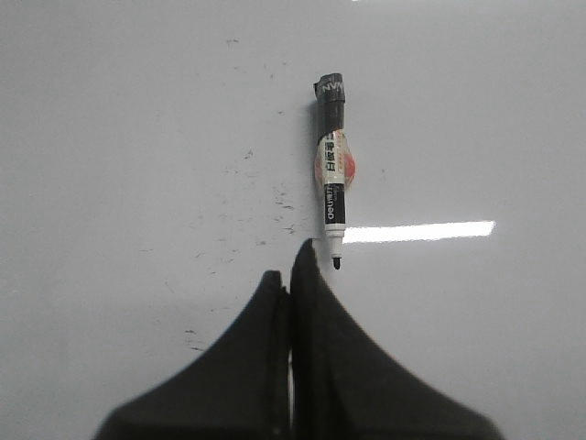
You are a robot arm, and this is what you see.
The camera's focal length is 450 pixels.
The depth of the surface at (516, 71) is 341 mm.
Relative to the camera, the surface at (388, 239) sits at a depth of 327 mm.
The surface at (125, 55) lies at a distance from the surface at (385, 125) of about 211 mm.
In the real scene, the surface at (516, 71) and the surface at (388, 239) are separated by 161 mm, point to point.
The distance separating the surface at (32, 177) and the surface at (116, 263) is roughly 95 mm.
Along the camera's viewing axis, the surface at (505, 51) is 344 mm out.
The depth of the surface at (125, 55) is 356 mm.
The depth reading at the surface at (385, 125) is 340 mm.
